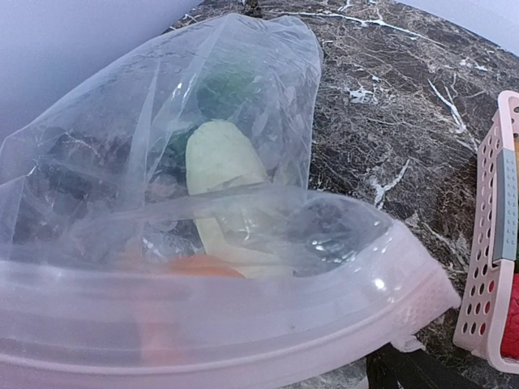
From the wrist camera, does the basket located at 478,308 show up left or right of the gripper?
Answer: right
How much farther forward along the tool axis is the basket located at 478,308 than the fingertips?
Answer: 1.2 in
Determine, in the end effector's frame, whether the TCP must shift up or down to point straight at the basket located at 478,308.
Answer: down
